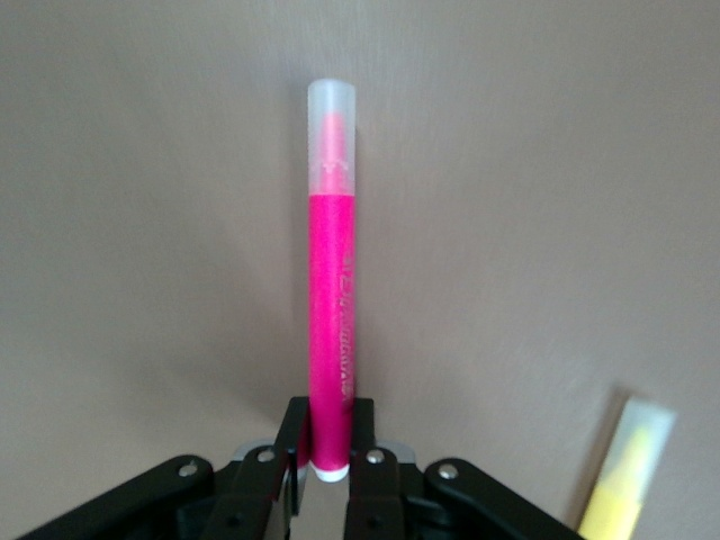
> Quick question, how long is the magenta pen?
A) 606 mm
B) 218 mm
C) 131 mm
D) 363 mm
C
> Teleop here, how wide is the magenta pen so I can set the jaws (mm)?
15 mm.
